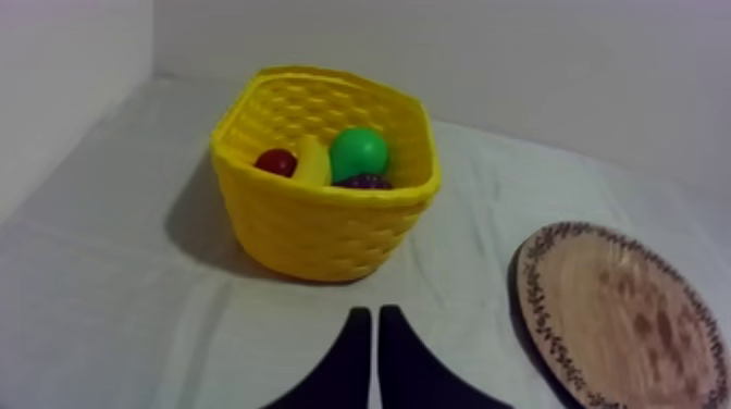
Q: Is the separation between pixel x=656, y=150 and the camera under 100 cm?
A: yes
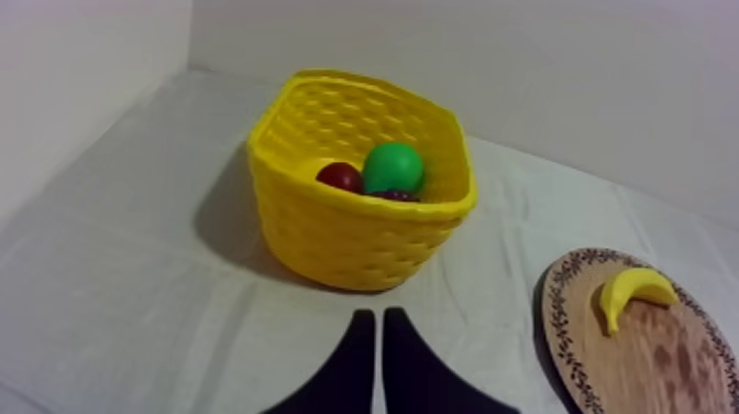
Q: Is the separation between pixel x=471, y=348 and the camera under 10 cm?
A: no
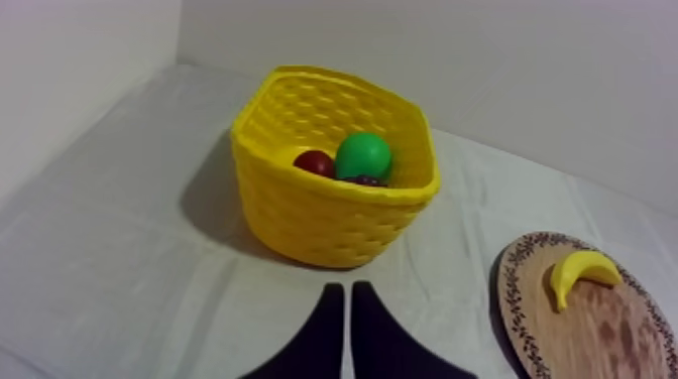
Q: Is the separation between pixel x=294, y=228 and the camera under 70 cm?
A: yes
